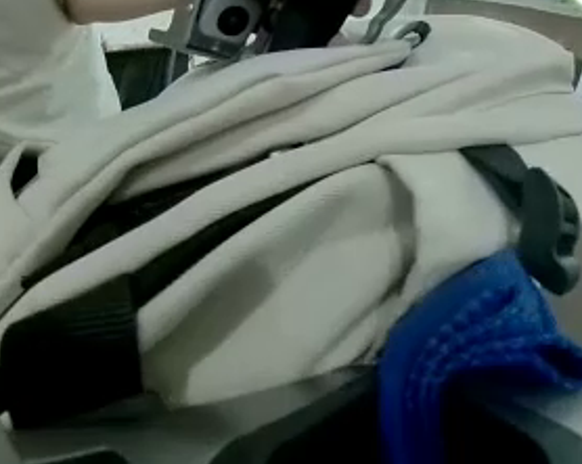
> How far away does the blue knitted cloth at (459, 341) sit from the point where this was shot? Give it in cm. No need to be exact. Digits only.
8
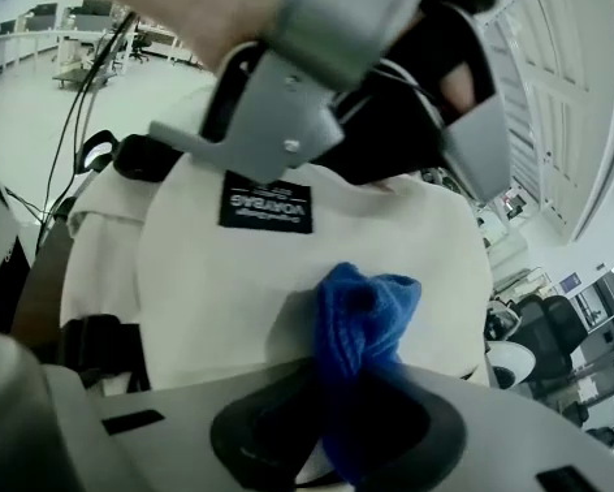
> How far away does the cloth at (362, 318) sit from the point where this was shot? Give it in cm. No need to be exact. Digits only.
7
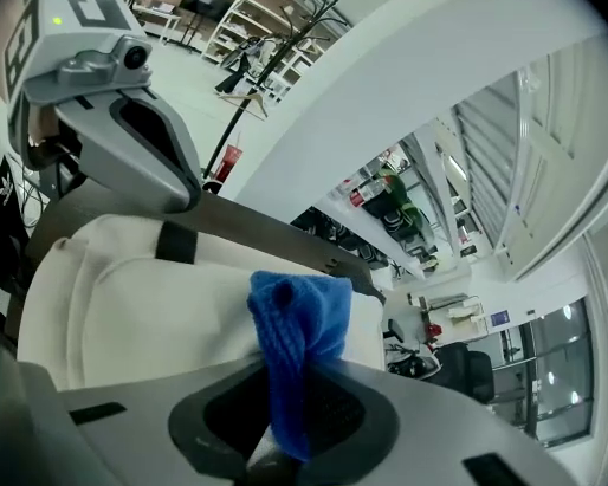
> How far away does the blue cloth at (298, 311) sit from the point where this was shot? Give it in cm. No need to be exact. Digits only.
9
